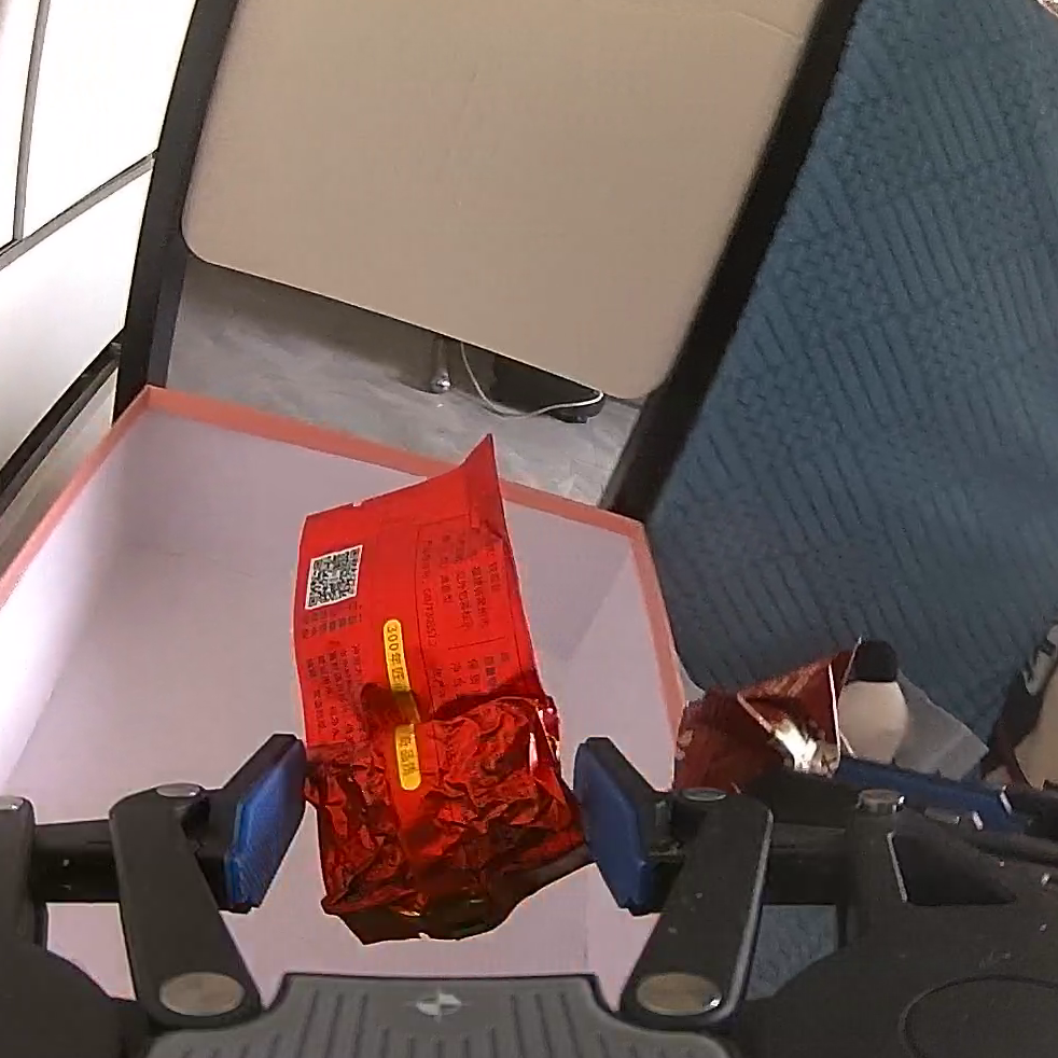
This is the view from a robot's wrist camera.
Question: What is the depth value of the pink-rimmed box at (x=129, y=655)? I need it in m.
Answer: 0.429

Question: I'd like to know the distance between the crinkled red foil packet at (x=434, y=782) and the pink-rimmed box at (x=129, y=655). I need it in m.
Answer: 0.337

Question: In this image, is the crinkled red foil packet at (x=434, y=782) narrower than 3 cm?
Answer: No

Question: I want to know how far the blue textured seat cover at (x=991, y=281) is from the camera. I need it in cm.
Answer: 37.2

